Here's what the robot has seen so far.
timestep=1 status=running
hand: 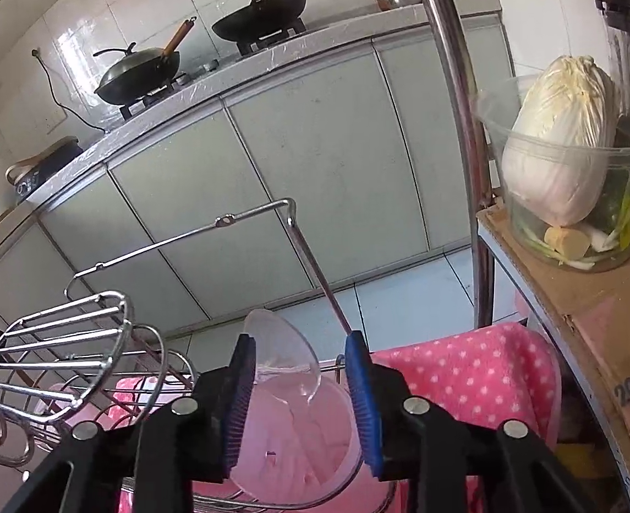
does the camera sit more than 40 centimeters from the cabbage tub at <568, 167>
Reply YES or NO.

NO

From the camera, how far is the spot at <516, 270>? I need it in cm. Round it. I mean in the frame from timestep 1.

33 centimeters

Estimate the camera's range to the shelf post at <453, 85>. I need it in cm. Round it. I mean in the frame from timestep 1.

34 centimeters

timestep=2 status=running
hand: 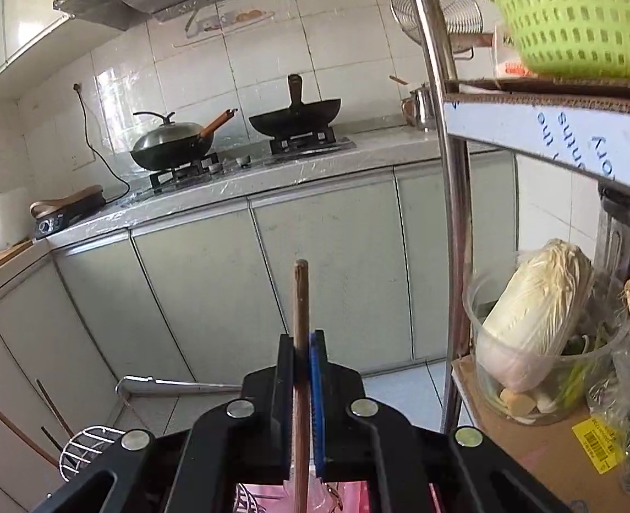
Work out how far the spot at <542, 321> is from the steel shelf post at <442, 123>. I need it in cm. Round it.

27 centimeters

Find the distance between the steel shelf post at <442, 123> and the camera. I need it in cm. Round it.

38 centimeters

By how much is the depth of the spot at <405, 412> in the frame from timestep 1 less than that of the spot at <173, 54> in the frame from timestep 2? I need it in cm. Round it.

112 centimeters

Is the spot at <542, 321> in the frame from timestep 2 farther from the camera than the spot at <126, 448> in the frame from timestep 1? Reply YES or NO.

YES

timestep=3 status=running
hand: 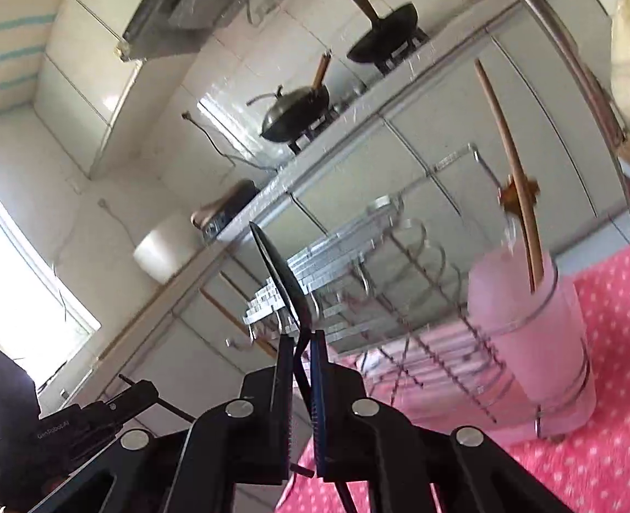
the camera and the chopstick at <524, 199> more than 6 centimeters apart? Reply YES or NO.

YES

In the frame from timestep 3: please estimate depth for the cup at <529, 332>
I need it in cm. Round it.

16 centimeters

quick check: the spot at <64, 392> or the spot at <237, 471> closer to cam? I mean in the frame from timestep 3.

The spot at <237, 471>

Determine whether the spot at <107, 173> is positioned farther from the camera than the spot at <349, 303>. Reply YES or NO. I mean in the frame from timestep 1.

NO

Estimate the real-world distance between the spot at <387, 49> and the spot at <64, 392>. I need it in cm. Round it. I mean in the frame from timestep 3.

177 centimeters

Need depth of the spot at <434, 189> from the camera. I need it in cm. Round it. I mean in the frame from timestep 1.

94 centimeters

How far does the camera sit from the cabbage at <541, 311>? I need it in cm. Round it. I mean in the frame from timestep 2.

33 centimeters

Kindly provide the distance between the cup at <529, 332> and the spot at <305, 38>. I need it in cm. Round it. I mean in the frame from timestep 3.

152 centimeters

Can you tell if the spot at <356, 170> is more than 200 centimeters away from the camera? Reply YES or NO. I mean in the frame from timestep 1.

NO

